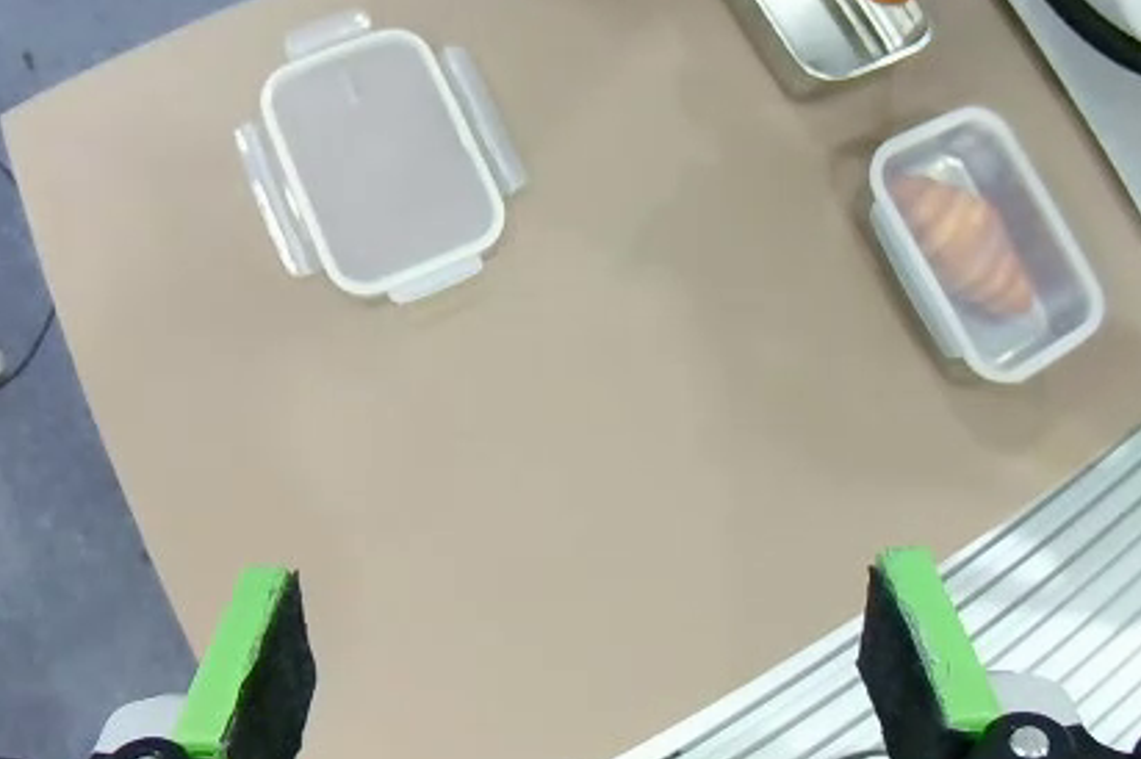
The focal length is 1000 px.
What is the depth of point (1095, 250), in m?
0.759
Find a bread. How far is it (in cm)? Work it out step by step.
Pixel: (959, 228)
Opposite edges: (929, 177), (1009, 317)
Apparent size = sqrt((1009 - 929)^2 + (317 - 177)^2) = 161 px
Actual size: about 12.3 cm
Distance from the camera = focal length * actual size / apparent size = 1000 * 12.3 / 161 = 76.4 cm
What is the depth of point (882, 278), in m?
0.720
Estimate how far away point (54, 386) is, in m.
1.450
